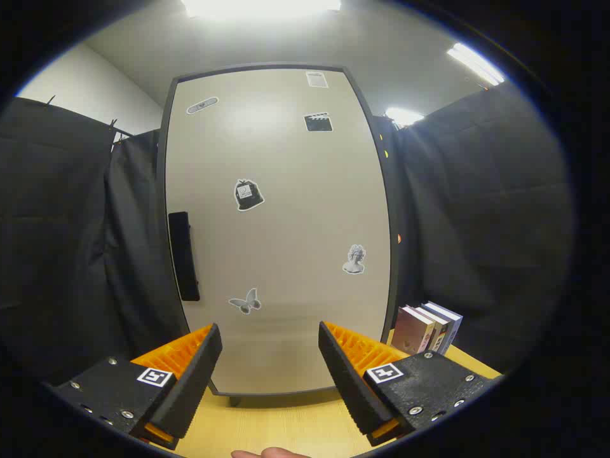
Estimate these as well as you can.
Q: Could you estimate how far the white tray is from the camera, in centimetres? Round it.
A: no white tray visible
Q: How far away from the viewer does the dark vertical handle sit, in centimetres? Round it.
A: 26
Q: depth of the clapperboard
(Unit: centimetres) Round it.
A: 30
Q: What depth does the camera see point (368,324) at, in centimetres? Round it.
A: 32
